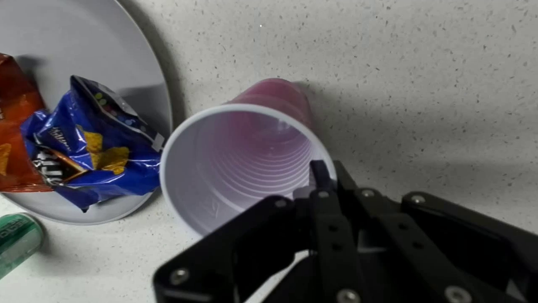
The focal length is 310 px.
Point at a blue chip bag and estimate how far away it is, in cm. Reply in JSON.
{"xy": [94, 147], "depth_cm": 24.9}
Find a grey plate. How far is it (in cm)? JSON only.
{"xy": [68, 37], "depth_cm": 28.7}
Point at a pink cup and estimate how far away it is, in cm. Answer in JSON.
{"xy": [223, 180], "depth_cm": 20.2}
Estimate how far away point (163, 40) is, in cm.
27.6
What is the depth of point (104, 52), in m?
0.286
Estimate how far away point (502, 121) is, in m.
0.253
